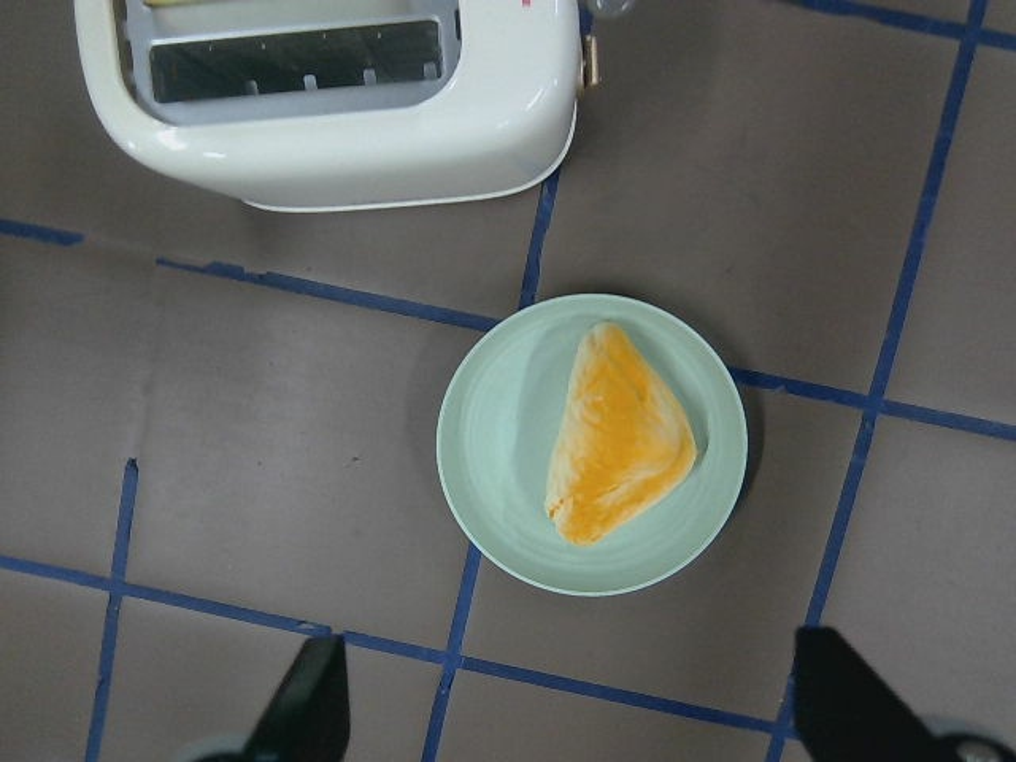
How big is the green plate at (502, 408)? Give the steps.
Real size ≈ 19.9 cm
Edge pixels: (437, 444), (745, 444)
Size in pixels = 745 − 437 = 308 px
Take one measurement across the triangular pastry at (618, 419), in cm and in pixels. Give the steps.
Real size ≈ 9.2 cm
Edge pixels: (549, 471), (666, 384)
Size in pixels = √((666 − 549)² + (471 − 384)²) = 146 px
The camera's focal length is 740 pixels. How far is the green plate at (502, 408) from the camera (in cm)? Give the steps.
Depth = focal length × real size / size in pixels = 740 × 19.9 / 308 = 47.8 cm
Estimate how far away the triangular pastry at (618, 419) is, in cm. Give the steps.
Depth = focal length × real size / size in pixels = 740 × 9.2 / 146 = 46.6 cm
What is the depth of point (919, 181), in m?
0.466
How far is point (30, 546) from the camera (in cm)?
52.5
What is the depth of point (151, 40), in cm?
32.5
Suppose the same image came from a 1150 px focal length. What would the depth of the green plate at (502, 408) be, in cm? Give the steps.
Depth = focal length × real size / size in pixels = 1150 × 19.9 / 308 = 74.3 cm
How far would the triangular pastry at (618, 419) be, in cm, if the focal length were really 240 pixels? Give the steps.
Depth = focal length × real size / size in pixels = 240 × 9.2 / 146 = 15.1 cm
